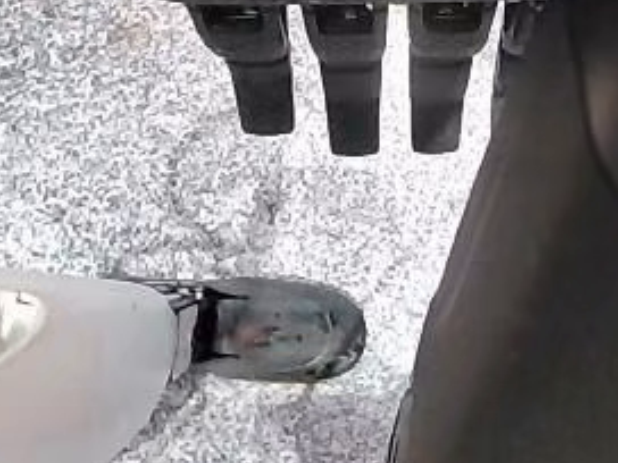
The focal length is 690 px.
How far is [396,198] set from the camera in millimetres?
514

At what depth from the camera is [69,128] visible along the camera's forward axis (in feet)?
1.673

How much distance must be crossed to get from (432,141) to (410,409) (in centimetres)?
12.6

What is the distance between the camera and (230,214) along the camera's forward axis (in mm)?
507

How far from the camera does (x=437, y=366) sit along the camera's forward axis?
6.5cm

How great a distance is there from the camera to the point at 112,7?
525 millimetres

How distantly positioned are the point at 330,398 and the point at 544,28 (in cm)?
45.9

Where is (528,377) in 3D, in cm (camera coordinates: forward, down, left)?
(5.6, 1.2, -1.8)

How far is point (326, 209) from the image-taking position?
1.675 feet

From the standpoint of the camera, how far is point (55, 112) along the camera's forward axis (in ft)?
1.677

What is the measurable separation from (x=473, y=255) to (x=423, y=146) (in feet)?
0.462

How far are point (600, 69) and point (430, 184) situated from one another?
0.476 m

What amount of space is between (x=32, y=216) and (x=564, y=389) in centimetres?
49.1

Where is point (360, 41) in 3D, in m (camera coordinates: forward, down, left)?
(0.145, -0.041, -0.011)

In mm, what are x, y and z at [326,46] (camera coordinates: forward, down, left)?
(148, -40, -4)

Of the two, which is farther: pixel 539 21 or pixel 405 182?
pixel 405 182

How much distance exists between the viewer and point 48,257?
498 mm

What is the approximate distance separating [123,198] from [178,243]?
0.050 meters

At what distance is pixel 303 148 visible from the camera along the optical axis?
0.516 m
